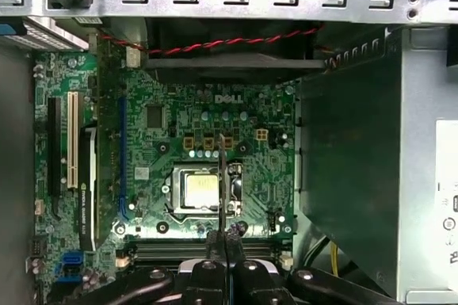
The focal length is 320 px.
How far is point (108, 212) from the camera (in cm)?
24.5
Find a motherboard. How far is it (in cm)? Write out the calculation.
Location: (131, 146)
Opposite edges: (35, 171), (292, 175)
Size in pixels = √((292 - 35)² + (175 - 171)²) = 257 px
Actual size ≈ 24.1 cm
Distance = focal length · actual size / size in pixels = 320 · 24.1 / 257 = 30.0 cm
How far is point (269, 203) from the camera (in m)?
0.299
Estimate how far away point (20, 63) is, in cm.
27.3
